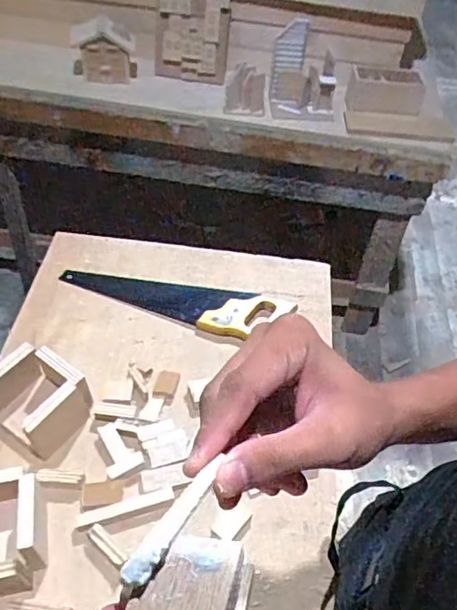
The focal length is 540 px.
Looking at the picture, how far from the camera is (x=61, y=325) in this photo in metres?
0.920

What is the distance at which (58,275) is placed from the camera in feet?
3.194

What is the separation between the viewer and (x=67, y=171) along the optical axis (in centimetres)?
157.3

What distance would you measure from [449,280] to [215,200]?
39.84 inches

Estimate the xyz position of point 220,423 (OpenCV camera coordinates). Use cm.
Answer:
(-0.4, 5.5, 24.6)

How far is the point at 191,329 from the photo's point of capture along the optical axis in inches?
35.54

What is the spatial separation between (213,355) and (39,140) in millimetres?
944

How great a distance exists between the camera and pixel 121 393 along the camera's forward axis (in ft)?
2.613

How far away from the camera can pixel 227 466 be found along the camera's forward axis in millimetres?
238

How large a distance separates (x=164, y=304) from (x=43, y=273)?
0.224 metres

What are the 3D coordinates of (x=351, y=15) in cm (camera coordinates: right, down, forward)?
(31.6, -73.5, 141.3)

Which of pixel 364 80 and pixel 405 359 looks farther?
pixel 405 359

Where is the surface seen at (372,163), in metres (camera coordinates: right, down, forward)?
(0.365, -0.356, 1.376)

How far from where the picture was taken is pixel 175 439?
0.753m

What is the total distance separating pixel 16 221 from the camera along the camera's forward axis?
5.845 ft

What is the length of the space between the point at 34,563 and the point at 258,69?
3.857 feet

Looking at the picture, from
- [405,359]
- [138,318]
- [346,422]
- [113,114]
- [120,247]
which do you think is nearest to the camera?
[346,422]

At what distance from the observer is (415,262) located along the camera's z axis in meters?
2.068

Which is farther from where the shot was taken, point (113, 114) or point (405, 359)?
point (405, 359)

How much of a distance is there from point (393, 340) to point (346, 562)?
4.702 feet

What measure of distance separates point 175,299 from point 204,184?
69.5 cm

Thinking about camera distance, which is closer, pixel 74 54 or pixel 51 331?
pixel 51 331

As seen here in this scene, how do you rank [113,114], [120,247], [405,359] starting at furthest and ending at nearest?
[405,359] → [113,114] → [120,247]
